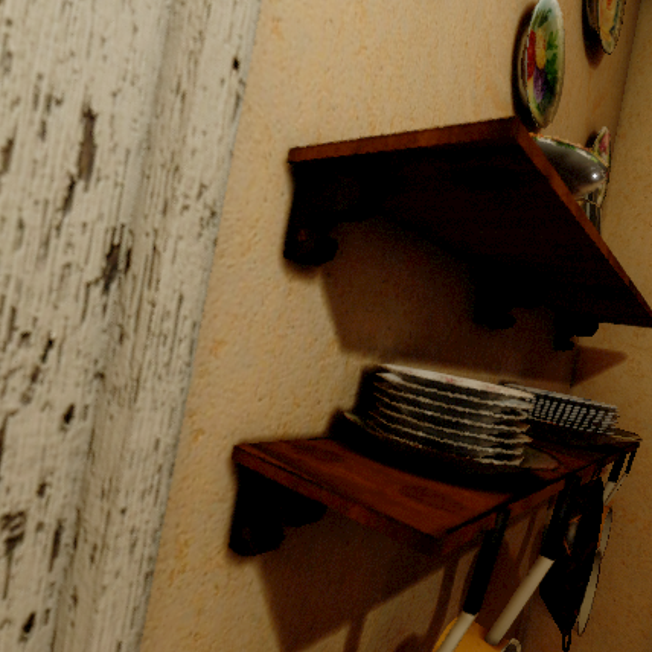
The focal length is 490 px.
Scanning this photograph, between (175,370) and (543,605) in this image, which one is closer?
(175,370)

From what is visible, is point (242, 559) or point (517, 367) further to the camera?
point (517, 367)

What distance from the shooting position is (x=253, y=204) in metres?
0.60

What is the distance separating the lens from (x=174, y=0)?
460mm

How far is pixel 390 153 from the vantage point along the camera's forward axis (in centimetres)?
55

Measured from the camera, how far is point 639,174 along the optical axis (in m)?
2.07

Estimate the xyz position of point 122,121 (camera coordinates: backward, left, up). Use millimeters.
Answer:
(-440, 193, 193)

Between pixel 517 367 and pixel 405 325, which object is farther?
pixel 517 367

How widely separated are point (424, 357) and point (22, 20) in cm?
85

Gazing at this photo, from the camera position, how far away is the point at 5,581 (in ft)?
1.35

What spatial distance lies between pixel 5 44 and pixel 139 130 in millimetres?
124

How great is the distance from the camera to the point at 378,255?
0.84 m

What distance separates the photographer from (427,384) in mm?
734

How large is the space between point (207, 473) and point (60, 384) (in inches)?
9.3

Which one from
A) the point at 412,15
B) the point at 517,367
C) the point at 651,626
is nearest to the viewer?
the point at 412,15

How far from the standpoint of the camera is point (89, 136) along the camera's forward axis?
417mm

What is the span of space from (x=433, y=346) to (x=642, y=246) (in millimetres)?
1441

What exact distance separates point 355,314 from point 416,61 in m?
0.45

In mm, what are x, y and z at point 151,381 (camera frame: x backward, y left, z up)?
(-445, 166, -52)

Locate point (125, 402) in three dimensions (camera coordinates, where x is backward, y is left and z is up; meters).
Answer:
(-0.44, 0.19, -0.07)

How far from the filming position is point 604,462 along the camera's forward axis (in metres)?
1.17

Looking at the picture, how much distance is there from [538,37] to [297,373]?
3.60 feet

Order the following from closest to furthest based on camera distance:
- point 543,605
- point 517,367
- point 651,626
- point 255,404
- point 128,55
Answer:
point 128,55 → point 255,404 → point 543,605 → point 517,367 → point 651,626
